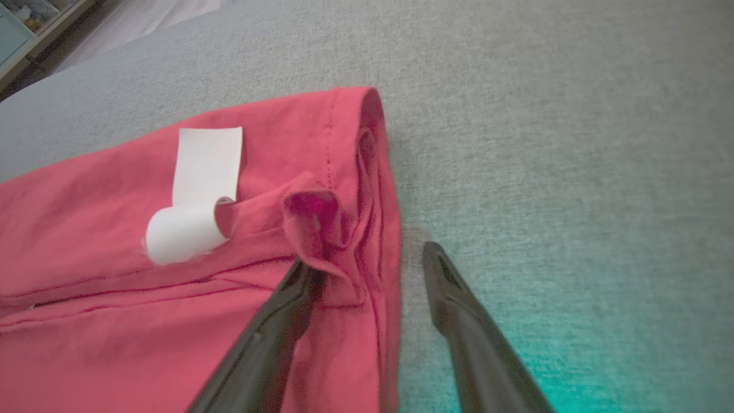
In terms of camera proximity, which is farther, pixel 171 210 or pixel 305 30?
pixel 305 30

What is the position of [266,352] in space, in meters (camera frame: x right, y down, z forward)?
(-0.025, 0.030, 0.070)

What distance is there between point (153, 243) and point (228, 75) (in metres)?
0.127

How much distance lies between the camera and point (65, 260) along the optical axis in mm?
112

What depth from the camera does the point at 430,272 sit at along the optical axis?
87 mm

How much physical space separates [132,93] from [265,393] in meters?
0.240

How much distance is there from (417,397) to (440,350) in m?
0.015

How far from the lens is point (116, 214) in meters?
0.120

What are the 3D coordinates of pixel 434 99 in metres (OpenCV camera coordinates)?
(0.029, -0.057, 0.123)

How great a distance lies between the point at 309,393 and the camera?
86 millimetres

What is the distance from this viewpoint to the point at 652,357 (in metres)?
0.071

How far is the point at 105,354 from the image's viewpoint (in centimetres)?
10.4

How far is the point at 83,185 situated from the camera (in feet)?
0.409

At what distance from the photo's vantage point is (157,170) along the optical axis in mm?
120

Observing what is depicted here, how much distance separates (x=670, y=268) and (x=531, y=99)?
0.075 m

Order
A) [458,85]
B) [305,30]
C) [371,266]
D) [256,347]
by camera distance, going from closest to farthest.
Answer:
[256,347] < [371,266] < [458,85] < [305,30]

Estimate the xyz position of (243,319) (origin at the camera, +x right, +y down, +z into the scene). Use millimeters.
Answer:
(-43, 31, 98)

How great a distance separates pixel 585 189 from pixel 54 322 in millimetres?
209

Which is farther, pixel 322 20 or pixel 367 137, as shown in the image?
pixel 322 20

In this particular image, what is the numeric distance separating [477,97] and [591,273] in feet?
0.263

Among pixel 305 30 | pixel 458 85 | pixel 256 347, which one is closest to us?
pixel 256 347

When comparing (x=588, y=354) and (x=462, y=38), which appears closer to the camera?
(x=588, y=354)

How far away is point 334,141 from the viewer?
99 millimetres
